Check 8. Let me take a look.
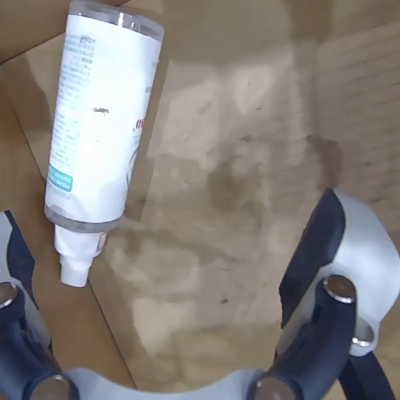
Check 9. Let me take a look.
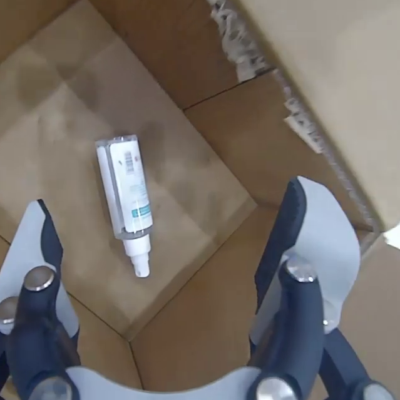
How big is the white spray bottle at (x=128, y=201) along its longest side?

~14.0 cm

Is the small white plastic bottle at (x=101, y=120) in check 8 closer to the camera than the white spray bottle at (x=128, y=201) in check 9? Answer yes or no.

yes

